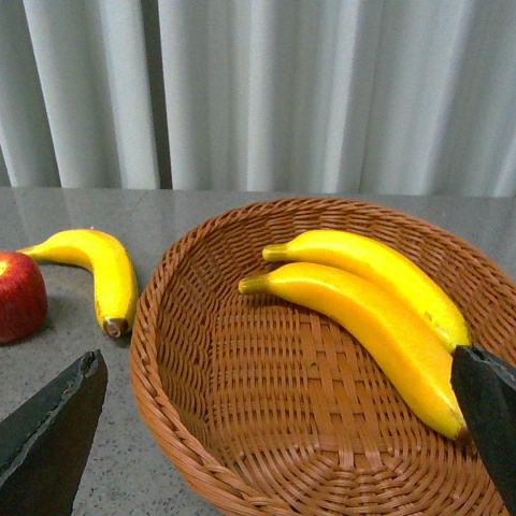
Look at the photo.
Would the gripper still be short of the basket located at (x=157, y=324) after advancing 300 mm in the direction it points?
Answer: No
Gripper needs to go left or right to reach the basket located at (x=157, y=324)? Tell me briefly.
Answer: Easy: left.
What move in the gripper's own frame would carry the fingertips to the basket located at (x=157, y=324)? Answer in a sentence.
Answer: It's 55 mm left, 97 mm down and 137 mm forward in the gripper's frame.
